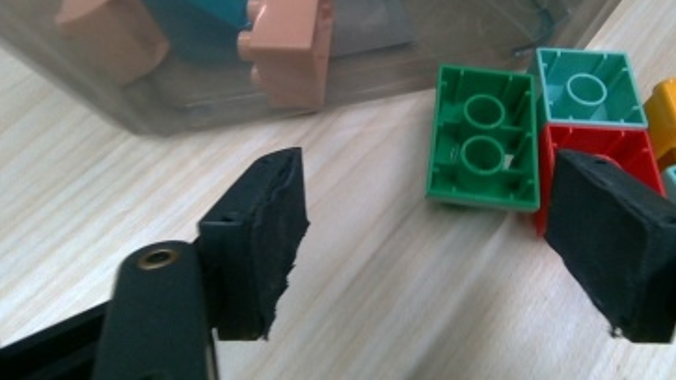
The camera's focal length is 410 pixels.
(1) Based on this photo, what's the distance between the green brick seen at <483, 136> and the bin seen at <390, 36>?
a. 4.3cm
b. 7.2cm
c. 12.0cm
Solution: a.
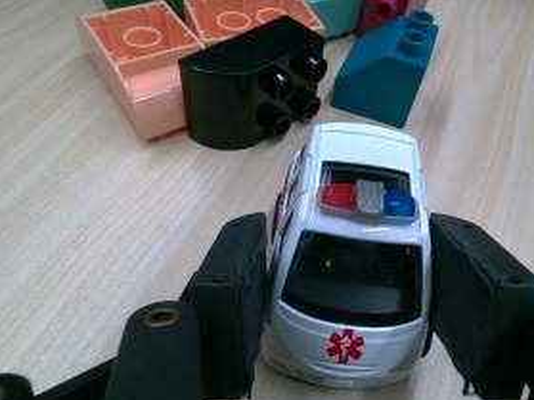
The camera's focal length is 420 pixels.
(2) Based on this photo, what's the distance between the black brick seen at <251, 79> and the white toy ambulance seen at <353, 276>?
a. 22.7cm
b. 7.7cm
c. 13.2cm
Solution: b.
